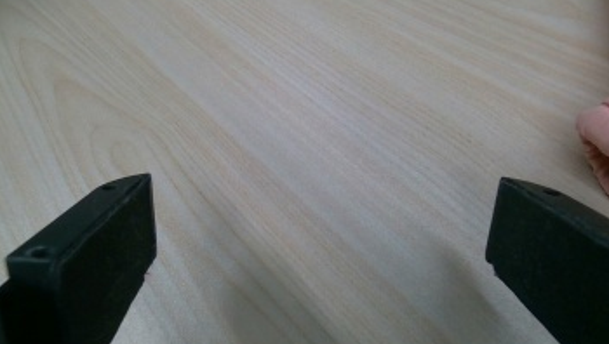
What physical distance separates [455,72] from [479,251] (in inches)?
2.71

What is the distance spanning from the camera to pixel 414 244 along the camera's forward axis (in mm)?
118

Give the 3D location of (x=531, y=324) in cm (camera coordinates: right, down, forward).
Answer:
(6.1, 4.1, 10.6)

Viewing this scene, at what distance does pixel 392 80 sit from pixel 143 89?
0.338 feet

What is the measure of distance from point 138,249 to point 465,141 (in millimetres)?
108

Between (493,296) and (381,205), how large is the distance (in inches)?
1.56

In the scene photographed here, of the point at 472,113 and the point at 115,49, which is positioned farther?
the point at 115,49

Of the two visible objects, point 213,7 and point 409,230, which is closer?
point 409,230

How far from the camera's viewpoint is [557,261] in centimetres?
6.9

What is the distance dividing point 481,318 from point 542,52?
4.03 inches

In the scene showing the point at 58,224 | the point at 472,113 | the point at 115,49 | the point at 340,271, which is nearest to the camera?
the point at 58,224

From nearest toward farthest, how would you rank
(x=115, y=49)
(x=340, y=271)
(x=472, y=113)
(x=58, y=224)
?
(x=58, y=224), (x=340, y=271), (x=472, y=113), (x=115, y=49)

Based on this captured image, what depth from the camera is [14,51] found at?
0.177 m

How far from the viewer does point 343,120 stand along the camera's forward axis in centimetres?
14.1

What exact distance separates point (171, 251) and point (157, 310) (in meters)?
0.019

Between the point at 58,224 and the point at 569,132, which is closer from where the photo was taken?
the point at 58,224

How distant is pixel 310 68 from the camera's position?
0.154 meters

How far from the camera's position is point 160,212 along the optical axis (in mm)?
131

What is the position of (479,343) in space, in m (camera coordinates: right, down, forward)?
(0.047, 0.046, 0.105)

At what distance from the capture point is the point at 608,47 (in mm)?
144

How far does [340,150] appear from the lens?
0.135m

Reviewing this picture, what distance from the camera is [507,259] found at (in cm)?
8.2

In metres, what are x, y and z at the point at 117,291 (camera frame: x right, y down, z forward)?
(-0.036, 0.023, 0.072)
